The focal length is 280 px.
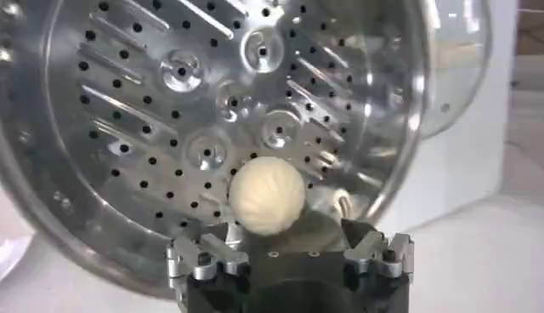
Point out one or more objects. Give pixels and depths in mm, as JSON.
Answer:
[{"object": "baozi", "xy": [266, 195], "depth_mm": 242}, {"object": "tray", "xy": [154, 119], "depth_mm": 233}]

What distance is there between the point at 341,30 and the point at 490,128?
0.500m

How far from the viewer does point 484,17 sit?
48.9 centimetres

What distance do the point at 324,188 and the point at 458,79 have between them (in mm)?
385

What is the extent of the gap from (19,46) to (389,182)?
28.4 cm

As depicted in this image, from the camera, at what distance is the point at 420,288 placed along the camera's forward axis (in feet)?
1.435

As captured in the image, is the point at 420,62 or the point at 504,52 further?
the point at 504,52

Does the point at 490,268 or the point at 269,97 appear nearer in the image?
the point at 269,97

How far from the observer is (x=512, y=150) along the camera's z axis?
0.815 metres

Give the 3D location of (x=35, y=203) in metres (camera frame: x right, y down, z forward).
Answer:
(-0.140, 0.025, 0.161)

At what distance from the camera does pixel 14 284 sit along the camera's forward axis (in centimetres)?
36.7

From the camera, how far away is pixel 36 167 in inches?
6.94

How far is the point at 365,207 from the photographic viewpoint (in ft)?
0.807

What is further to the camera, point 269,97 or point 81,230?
point 269,97

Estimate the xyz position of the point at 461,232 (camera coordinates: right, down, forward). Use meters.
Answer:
(0.369, 0.141, 0.538)

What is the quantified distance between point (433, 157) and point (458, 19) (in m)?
0.247

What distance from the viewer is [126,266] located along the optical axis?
0.190 meters

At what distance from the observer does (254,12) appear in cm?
23.4
